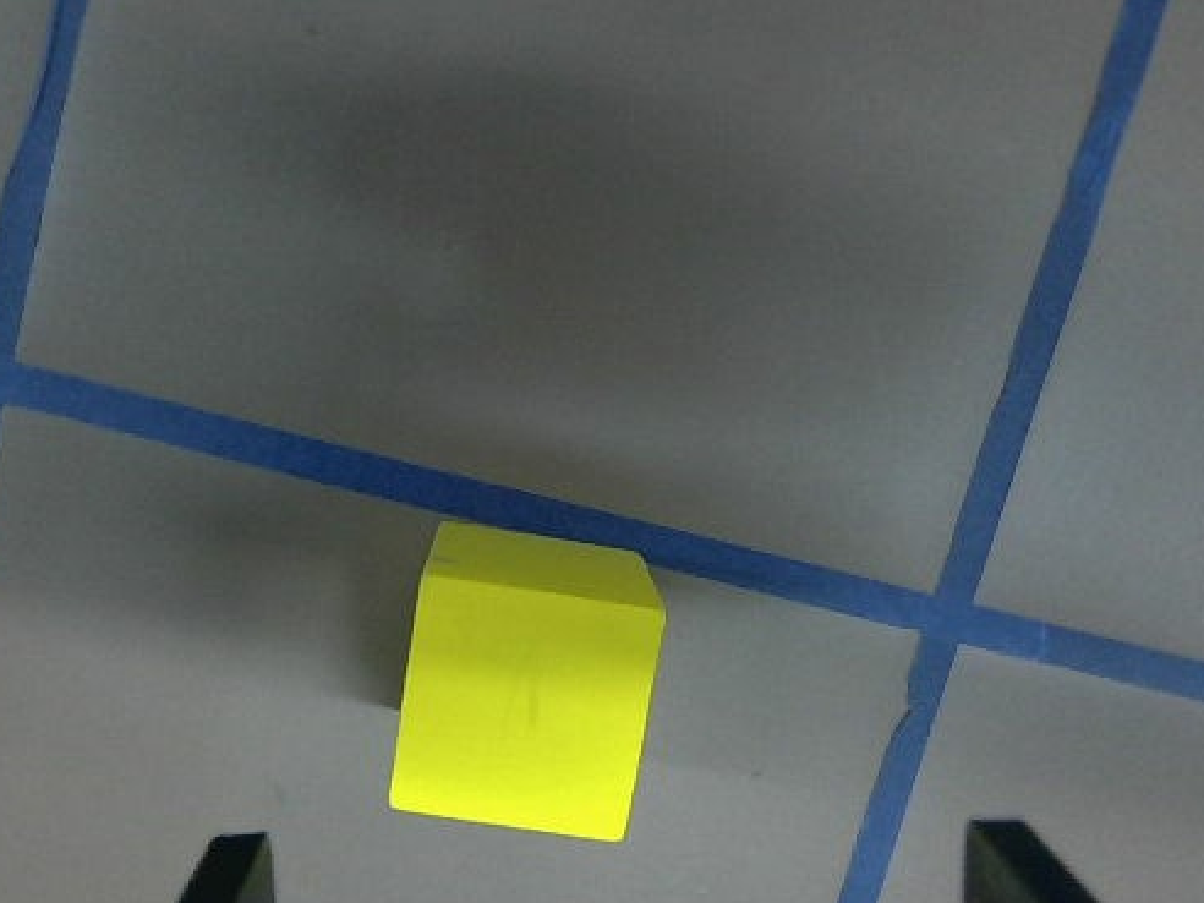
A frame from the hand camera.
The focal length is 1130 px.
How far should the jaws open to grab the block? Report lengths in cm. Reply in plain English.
To fit around the block, the fingers should spread 4.6 centimetres.
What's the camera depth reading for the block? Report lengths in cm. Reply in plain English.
By my estimate, the block is 20.9 centimetres from the camera.
